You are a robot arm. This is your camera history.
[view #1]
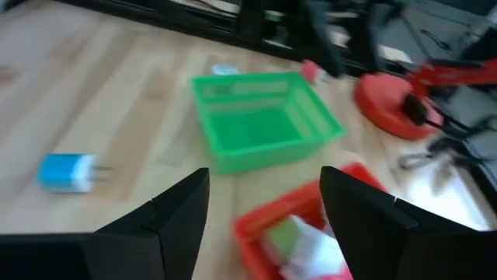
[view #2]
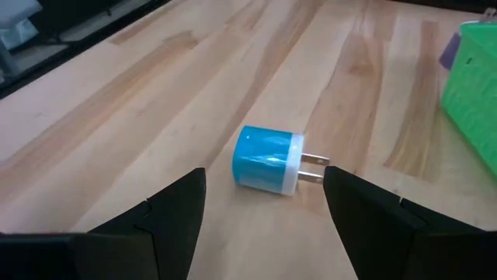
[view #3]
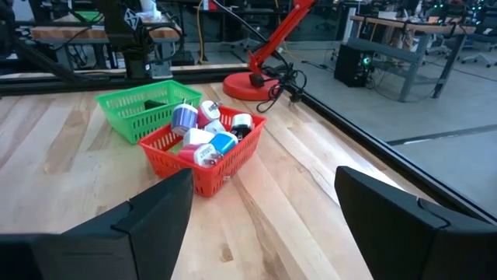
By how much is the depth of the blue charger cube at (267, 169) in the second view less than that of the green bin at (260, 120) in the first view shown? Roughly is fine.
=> 8 inches
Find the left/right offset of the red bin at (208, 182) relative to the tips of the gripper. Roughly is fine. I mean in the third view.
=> left by 2 inches
